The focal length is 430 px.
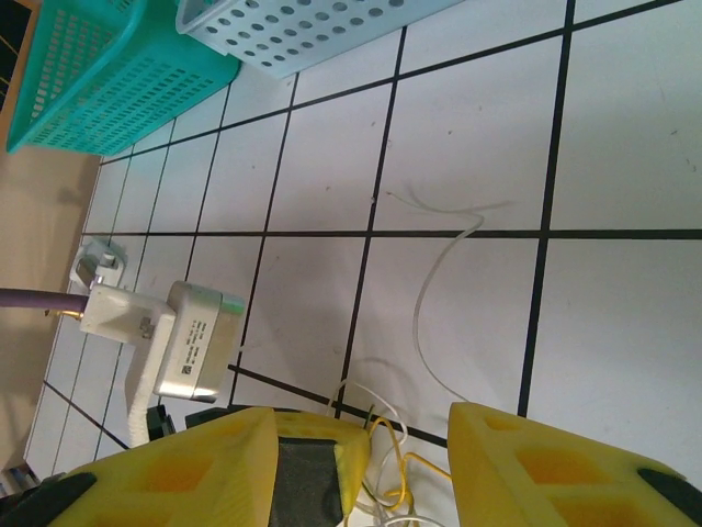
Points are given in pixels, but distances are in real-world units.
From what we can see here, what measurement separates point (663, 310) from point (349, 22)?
0.233m

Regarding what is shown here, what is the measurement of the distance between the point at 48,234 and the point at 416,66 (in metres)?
0.607

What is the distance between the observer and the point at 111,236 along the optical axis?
0.519m

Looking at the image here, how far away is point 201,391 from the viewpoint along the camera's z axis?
16.9 cm

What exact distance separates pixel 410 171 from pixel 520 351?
0.115m

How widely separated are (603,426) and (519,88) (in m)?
0.158

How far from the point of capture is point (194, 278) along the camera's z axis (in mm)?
374

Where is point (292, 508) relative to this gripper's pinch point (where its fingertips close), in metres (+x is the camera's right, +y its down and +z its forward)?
(-0.026, 0.065, 0.085)

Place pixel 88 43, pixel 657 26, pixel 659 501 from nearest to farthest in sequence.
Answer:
pixel 659 501, pixel 657 26, pixel 88 43

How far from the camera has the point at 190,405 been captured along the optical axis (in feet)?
1.116

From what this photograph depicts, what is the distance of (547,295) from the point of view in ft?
0.606

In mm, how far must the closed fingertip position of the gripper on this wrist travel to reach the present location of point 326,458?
102

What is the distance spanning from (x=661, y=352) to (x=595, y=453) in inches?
4.54

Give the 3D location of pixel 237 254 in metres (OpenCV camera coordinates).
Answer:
(-0.089, -0.011, 0.340)

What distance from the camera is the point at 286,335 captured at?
0.933 feet

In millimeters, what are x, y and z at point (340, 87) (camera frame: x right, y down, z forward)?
(-7, -126, 301)

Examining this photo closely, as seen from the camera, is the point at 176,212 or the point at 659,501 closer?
the point at 659,501

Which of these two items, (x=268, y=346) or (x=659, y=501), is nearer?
(x=659, y=501)

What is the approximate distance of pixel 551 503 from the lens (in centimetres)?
5.6

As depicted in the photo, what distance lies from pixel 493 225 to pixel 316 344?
126 mm

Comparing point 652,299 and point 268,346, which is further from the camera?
point 268,346

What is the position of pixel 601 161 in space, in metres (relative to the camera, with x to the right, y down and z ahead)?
(0.106, -0.045, 0.182)

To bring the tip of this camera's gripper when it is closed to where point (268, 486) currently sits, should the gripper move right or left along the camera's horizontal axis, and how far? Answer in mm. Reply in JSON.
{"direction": "left", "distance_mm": 19}

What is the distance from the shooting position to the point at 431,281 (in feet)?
0.732

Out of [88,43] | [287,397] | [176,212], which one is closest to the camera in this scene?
[287,397]

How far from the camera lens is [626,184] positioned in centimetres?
17.4

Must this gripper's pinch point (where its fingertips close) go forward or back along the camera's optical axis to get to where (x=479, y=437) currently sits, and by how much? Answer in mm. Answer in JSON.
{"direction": "back", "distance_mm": 20}
